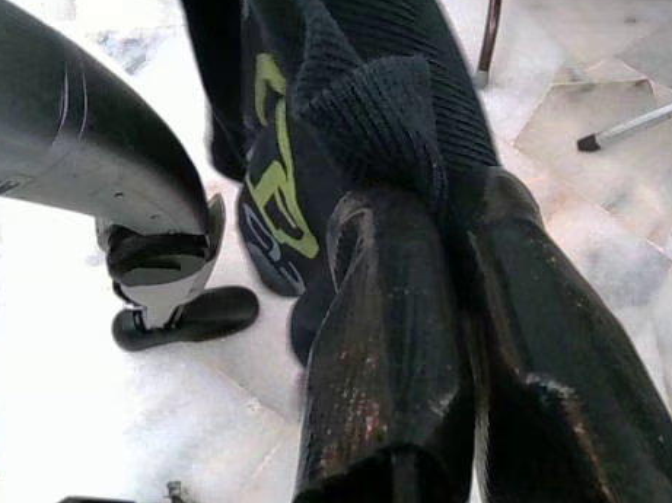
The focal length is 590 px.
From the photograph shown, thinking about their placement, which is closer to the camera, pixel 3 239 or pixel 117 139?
pixel 117 139

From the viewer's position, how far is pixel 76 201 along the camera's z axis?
1.200 feet

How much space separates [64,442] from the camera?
73.9cm

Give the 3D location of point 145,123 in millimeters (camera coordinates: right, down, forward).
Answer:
(-119, -80, 373)

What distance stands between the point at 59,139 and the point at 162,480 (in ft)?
1.756

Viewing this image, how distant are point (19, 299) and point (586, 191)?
0.854 metres

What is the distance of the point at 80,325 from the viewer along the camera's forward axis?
2.606ft

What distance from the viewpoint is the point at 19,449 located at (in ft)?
2.410

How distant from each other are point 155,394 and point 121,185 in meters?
0.458

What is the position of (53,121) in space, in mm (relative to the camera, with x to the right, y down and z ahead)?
(-143, -66, 306)

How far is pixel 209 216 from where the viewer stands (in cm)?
50.2

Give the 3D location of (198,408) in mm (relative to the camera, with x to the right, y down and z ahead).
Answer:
(-173, 200, 760)

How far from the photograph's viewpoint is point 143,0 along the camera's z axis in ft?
3.290

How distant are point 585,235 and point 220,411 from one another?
0.605m

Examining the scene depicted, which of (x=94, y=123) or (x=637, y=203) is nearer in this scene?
(x=94, y=123)

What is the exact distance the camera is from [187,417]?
756 mm

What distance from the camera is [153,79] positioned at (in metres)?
0.948

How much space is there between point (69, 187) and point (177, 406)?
479 millimetres

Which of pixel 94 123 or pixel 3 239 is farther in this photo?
pixel 3 239

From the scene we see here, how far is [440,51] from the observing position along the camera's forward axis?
9.8 cm

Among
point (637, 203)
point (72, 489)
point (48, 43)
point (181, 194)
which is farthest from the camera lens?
point (637, 203)

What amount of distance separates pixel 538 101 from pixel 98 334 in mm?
784

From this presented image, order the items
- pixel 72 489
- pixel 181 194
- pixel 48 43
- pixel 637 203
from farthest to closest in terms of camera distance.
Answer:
pixel 637 203
pixel 72 489
pixel 181 194
pixel 48 43
